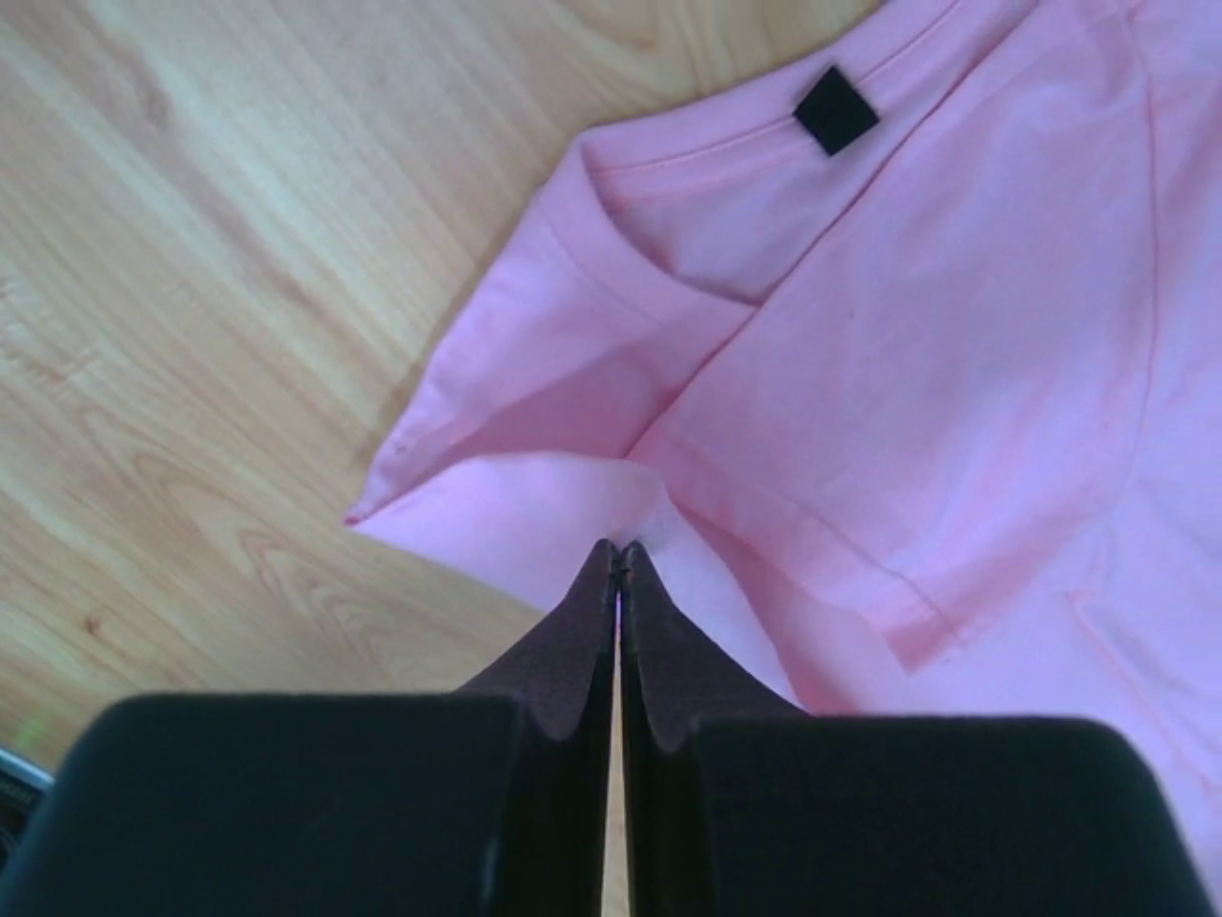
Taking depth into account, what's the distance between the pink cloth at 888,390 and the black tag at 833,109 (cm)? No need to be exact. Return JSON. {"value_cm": 9}
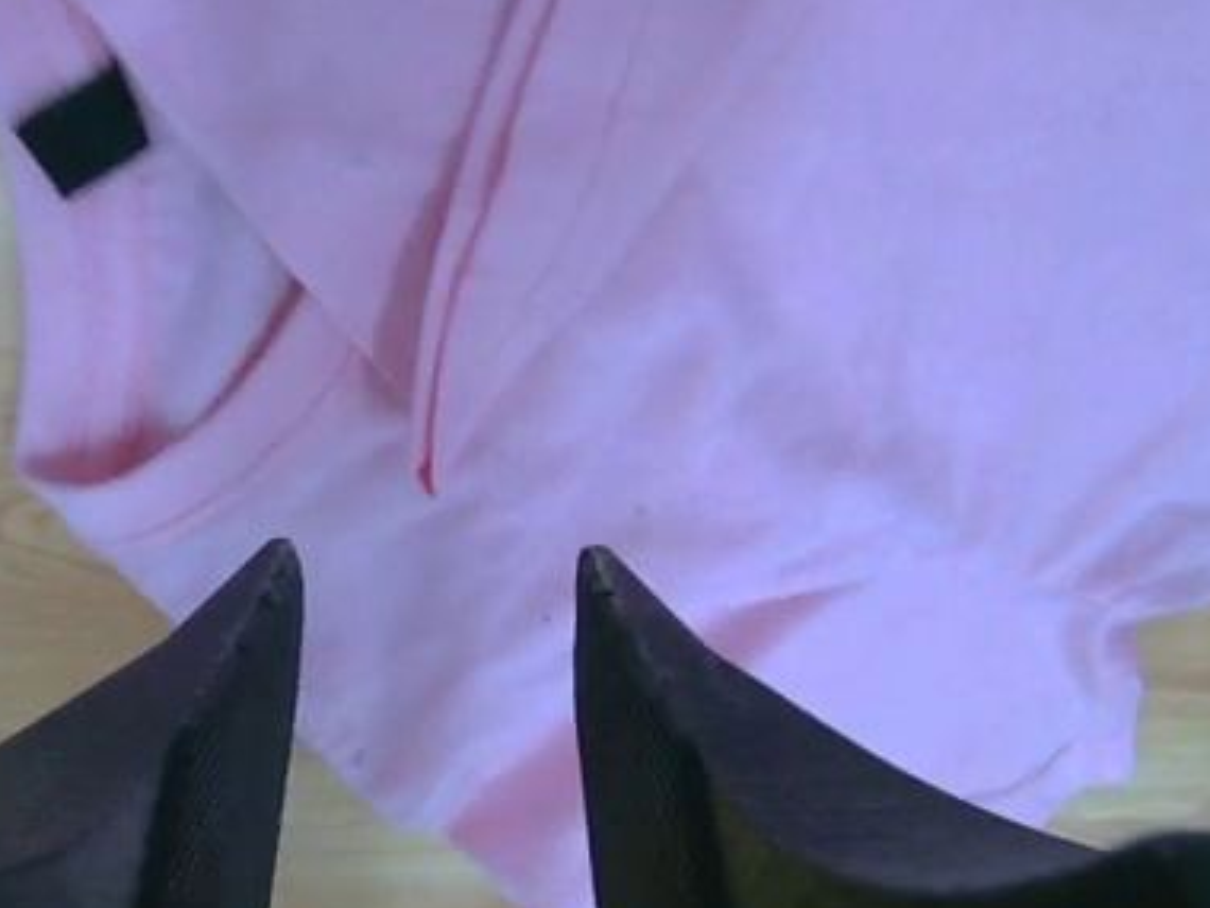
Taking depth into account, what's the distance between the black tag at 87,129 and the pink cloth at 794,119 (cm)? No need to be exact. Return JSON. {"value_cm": 13}
